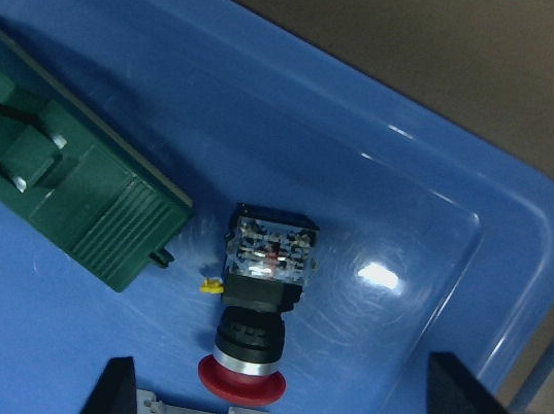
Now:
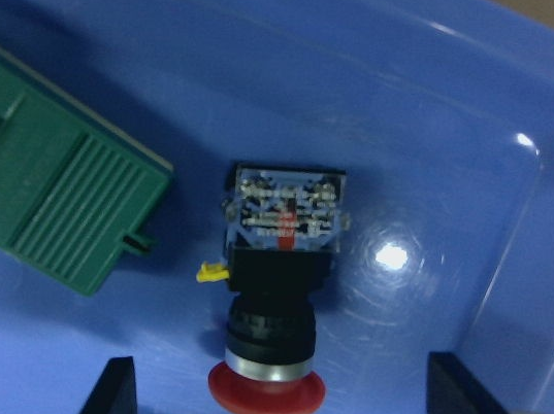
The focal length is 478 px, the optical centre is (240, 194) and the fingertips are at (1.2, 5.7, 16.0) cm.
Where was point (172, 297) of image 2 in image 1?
[179, 299]
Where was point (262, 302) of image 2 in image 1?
[246, 314]
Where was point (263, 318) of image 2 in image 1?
[245, 327]
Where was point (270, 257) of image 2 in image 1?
[255, 283]
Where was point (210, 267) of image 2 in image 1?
[211, 282]
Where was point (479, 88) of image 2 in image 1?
[436, 177]
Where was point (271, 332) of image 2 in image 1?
[250, 338]
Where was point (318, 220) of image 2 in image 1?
[294, 261]
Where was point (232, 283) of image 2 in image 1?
[225, 297]
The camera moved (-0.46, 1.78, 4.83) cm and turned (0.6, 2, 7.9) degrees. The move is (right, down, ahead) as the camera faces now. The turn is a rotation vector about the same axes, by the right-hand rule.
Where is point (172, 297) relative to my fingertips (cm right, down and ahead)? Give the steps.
Match in image 1: (179, 299)
Lens distortion: small
With the camera's turn undone = (179, 299) rotated by (-0.6, -2, -7.9) degrees = (177, 313)
Parallax in y = 313 - 297 = 16 px
Pixels from centre = 313 - 194 = 119 px
Depth = (focal length · move down - pixels from centre · move ahead) / parallax = (478 · 1.78 - 119 · 4.83) / 16 = (850.84 - 574.77) / 16 = 276.07 / 16 = 17.3 cm
Right of the camera = (x - centre x) · depth / focal length = (172 - 240) · 17.3 / 478 = -2.5 cm
Down from the camera = (y - centre y) · depth / focal length = (297 - 194) · 17.3 / 478 = 3.7 cm
Offset = (right, down, depth) - fingertips = (-2.5, 3.7, 17.3) - (1.2, 5.7, 16.0) = (-3.7, -2.0, 1.3) cm
If I closed now, would that point be between the fingertips? no
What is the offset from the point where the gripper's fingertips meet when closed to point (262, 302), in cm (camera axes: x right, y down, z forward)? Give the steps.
Match in image 1: (246, 314)
Lens distortion: small
With the camera's turn undone = (246, 314) rotated by (-0.6, -2, -7.9) degrees = (246, 318)
Parallax in x = 246 - 262 = -16 px
Pixels from centre = 246 - 240 = 6 px
Depth = (focal length · move right - pixels from centre · move ahead) / parallax = (478 · (-0.46) - 6 · 4.83) / (-16) = (-219.88 - 28.98) / (-16) = -248.86 / (-16) = 15.6 cm
Right of the camera = (x - centre x) · depth / focal length = (262 - 240) · 15.6 / 478 = 0.7 cm
Down from the camera = (y - centre y) · depth / focal length = (302 - 194) · 15.6 / 478 = 3.5 cm
Offset = (right, down, depth) - fingertips = (0.7, 3.5, 15.6) - (1.2, 5.7, 16.0) = (-0.5, -2.2, -0.4) cm
If I closed now, would that point be between the fingertips? no
